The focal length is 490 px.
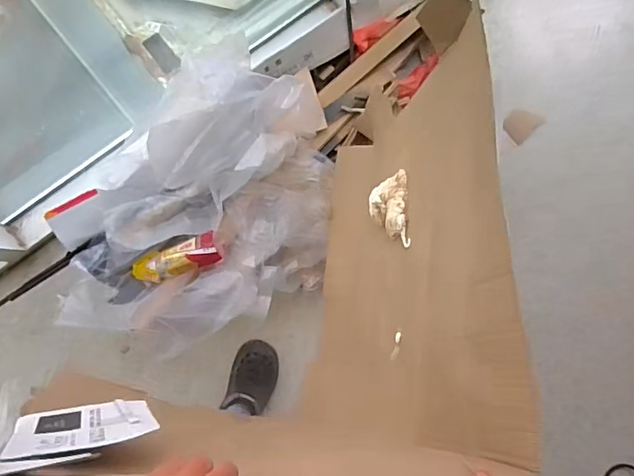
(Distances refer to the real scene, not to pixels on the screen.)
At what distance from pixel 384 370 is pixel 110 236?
27.01 inches

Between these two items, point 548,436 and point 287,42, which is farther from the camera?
point 548,436

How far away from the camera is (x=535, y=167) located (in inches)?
57.66

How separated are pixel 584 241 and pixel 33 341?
62.31 inches

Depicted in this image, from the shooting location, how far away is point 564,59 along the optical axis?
1.486 meters

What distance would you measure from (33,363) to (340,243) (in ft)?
2.683

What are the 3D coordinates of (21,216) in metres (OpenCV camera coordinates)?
(-0.700, -0.051, 1.166)

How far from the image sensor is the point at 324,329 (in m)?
1.156

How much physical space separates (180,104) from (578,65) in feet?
3.988

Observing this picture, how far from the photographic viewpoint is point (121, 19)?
1400 mm

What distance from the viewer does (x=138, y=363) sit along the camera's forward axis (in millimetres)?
1254

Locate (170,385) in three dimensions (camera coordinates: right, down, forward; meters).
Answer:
(-0.370, 0.374, 1.249)

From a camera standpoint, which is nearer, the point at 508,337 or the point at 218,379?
the point at 508,337

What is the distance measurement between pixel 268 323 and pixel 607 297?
1.020 metres

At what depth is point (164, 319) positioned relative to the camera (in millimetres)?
1065

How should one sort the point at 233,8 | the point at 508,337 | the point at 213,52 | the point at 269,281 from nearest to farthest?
the point at 508,337
the point at 213,52
the point at 269,281
the point at 233,8

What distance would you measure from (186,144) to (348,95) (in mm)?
484

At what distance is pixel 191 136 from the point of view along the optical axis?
1.023m

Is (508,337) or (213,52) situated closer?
(508,337)

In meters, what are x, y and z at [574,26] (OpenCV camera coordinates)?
(0.774, -0.637, 1.484)

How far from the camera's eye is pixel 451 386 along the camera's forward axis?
658mm

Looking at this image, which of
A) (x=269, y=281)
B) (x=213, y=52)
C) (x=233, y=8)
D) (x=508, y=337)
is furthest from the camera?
(x=233, y=8)

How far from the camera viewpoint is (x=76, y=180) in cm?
113.2
